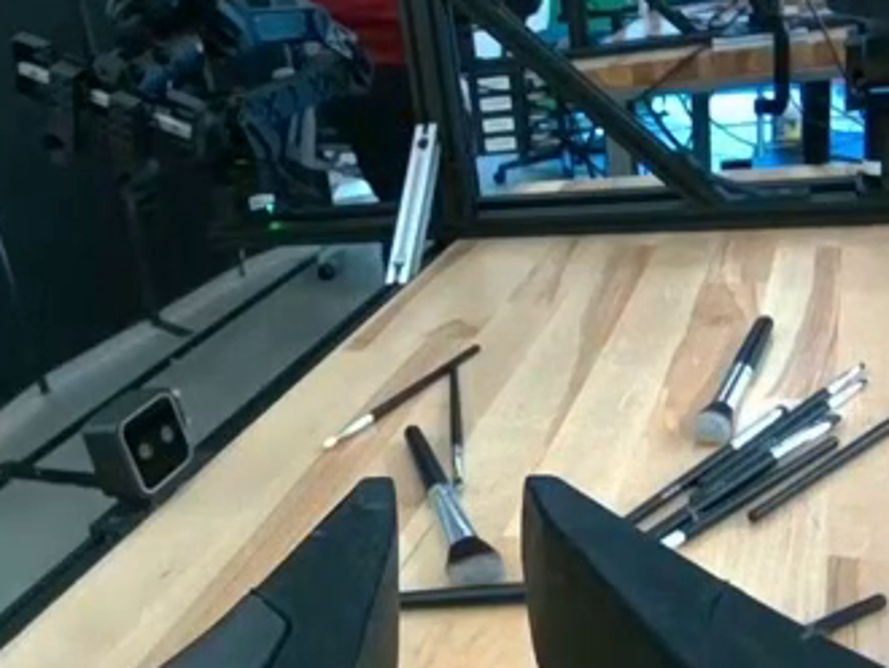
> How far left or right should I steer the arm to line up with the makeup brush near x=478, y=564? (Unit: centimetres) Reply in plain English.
To line the gripper up with the makeup brush near x=478, y=564, it needs to move 2.5 centimetres right.
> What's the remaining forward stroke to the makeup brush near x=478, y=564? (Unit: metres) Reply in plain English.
Ignoring sideways offset, the makeup brush near x=478, y=564 is ahead of the fingertips along the gripper's pointing direction by 0.221 metres.
